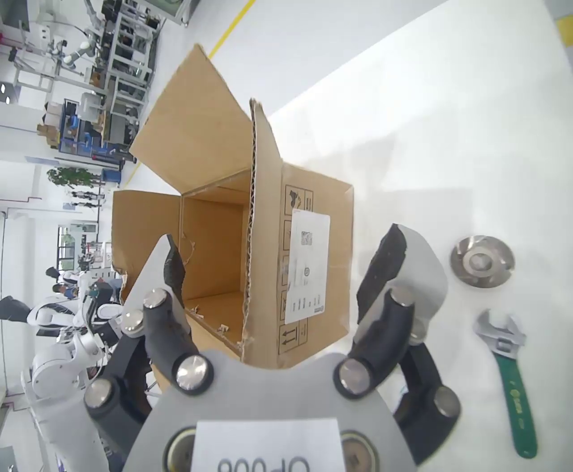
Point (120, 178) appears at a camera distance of 556 cm.
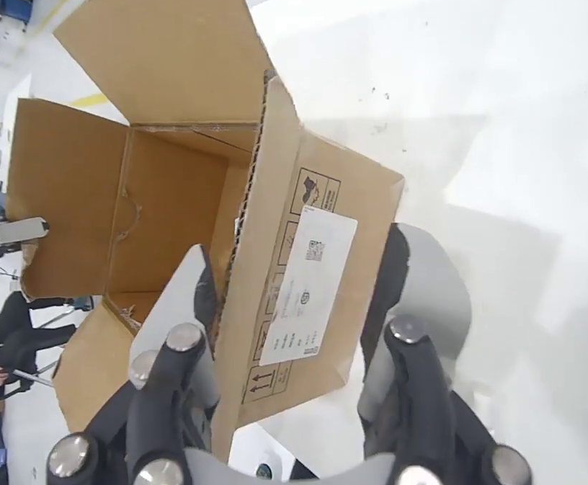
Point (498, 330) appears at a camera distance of 28 cm.
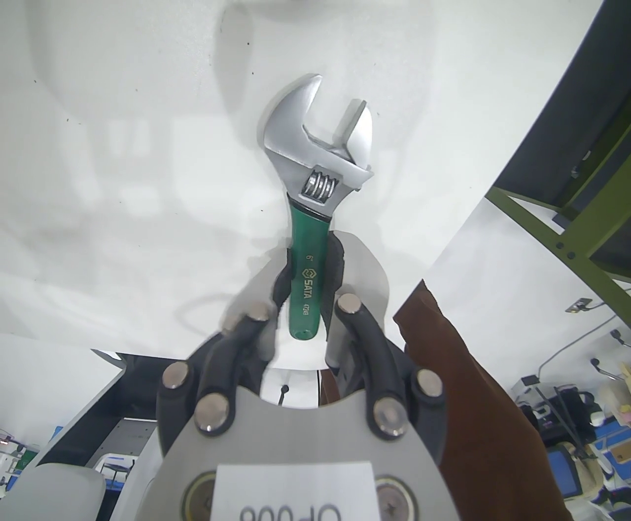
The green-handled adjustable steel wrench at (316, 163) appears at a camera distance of 9 cm.
